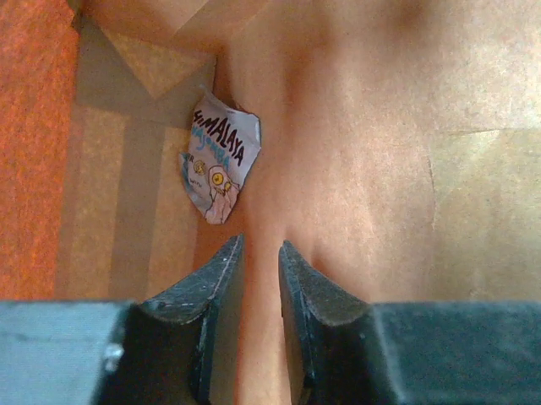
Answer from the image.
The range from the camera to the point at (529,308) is 3 cm.
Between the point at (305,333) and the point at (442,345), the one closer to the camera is the point at (442,345).
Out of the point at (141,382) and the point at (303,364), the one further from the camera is the point at (303,364).
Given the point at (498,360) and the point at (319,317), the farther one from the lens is the point at (319,317).
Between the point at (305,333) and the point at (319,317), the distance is 1 cm.
